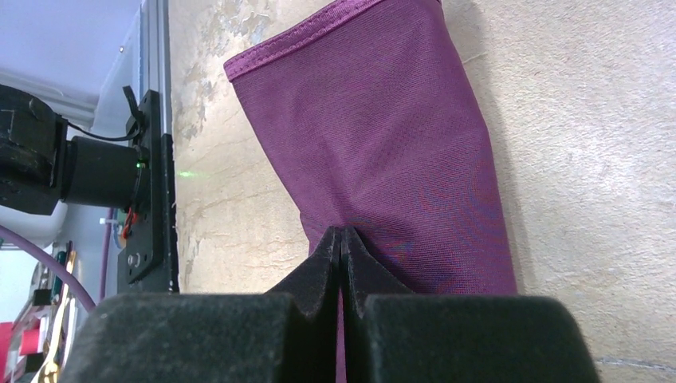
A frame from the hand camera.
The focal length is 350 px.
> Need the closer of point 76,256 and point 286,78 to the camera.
Point 286,78
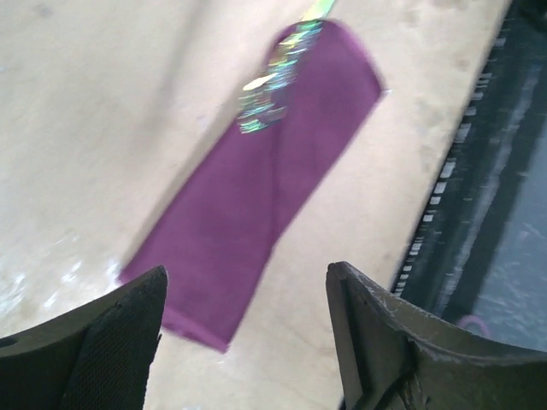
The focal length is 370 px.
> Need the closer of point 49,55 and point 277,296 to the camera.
Point 49,55
